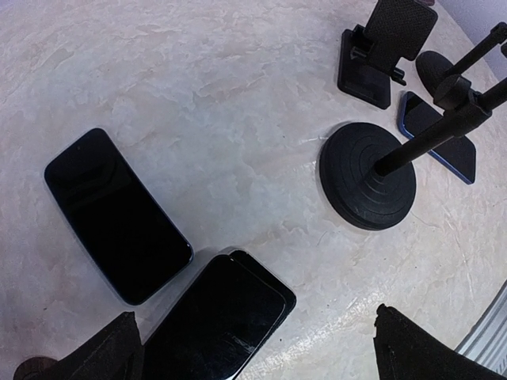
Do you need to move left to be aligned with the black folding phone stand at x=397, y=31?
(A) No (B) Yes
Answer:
A
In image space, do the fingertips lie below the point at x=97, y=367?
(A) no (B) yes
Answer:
A
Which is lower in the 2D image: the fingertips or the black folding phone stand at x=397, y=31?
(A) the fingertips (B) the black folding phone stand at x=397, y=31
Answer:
A
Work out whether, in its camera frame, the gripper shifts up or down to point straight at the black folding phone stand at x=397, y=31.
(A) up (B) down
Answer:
A
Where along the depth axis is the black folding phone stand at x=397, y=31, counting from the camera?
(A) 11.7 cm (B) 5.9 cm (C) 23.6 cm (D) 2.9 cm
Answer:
C
